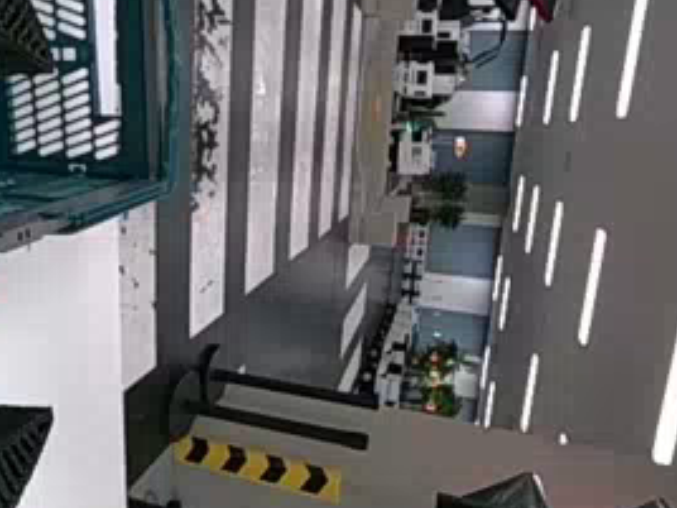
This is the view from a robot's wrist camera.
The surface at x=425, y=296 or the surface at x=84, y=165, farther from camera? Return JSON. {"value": "surface at x=425, y=296"}
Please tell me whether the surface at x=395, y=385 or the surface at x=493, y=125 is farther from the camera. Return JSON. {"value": "surface at x=493, y=125"}
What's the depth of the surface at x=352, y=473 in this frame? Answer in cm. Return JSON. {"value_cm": 248}
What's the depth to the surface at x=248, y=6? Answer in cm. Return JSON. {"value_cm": 279}
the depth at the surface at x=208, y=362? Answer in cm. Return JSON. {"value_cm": 280}
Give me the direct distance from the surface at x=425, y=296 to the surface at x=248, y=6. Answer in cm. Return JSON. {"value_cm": 1199}
